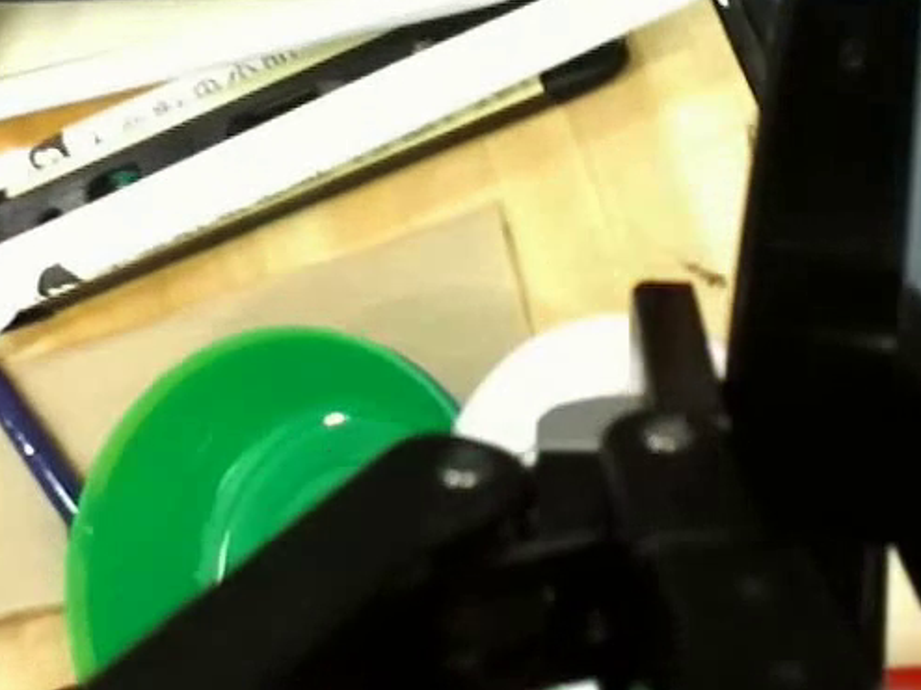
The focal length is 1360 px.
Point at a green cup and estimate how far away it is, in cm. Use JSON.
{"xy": [263, 421], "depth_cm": 38.0}
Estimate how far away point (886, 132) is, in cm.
15.0
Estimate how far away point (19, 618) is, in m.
0.419
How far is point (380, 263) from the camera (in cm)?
40.6
